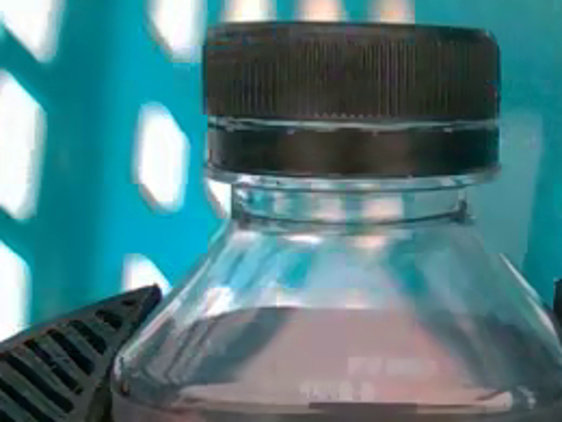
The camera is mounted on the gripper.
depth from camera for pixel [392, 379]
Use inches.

3.6in.

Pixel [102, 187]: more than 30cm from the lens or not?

No.

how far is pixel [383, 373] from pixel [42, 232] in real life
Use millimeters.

147mm.

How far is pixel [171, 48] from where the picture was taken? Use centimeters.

22.0cm.

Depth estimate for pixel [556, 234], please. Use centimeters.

20.2cm.

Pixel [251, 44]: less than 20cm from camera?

Yes.

